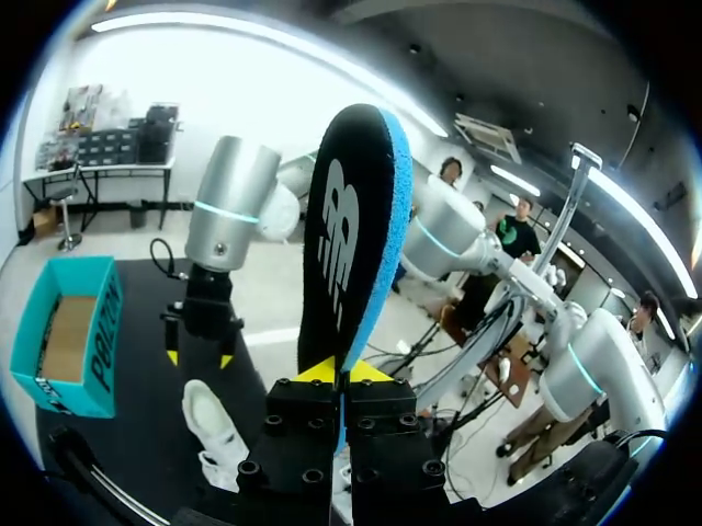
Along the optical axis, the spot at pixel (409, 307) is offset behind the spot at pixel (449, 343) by 0.39 meters.
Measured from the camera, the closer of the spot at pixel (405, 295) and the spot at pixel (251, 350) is the spot at pixel (251, 350).
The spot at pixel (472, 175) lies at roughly 4.64 meters from the camera.
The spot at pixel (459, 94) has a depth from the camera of 2.64 meters.
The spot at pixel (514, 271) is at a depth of 0.61 meters.
